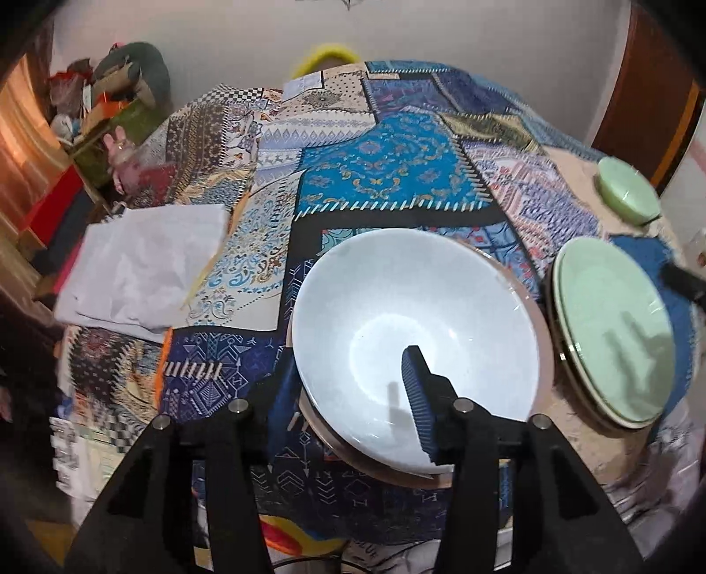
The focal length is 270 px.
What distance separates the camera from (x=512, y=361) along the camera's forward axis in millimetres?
138

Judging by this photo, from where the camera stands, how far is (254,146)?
2.017 feet

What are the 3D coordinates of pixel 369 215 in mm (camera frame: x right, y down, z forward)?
(15, -69, 263)

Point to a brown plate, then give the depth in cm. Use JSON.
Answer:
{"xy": [544, 348], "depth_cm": 12.9}

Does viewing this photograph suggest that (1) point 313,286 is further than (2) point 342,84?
No

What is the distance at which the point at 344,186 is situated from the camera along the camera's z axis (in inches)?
11.42

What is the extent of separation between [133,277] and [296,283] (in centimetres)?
41.6

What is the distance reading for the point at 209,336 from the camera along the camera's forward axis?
19.8cm

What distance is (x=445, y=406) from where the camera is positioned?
7.8cm

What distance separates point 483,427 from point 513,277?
0.127 meters

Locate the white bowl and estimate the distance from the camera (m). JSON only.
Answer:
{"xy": [414, 326], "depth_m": 0.168}

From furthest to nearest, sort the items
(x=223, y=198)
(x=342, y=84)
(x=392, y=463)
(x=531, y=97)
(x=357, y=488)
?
(x=531, y=97), (x=342, y=84), (x=223, y=198), (x=357, y=488), (x=392, y=463)

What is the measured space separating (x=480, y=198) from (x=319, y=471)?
306 millimetres

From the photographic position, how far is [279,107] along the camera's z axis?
0.600 meters

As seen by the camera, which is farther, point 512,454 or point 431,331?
point 431,331

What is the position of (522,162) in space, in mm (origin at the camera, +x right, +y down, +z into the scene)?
(244, -177, 308)

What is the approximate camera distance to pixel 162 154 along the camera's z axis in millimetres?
572

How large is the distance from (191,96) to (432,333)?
1.691 m

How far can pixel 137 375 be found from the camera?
0.307 metres

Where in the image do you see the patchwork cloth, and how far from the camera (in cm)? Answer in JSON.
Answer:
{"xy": [392, 176], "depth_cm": 30.1}
